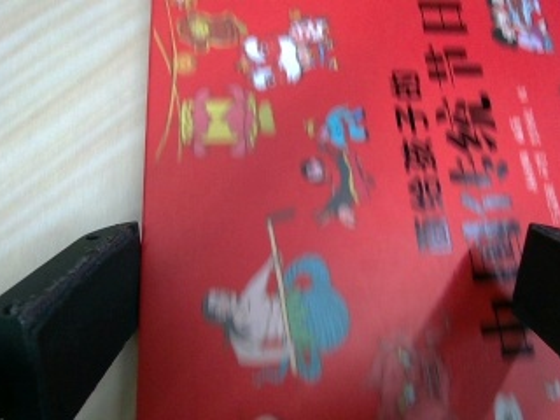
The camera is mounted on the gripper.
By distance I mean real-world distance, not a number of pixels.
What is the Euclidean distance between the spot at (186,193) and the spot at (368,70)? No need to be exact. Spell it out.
Two inches.
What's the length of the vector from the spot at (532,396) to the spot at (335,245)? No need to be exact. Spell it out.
Two inches.
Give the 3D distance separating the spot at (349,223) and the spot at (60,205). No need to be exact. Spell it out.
Three inches.
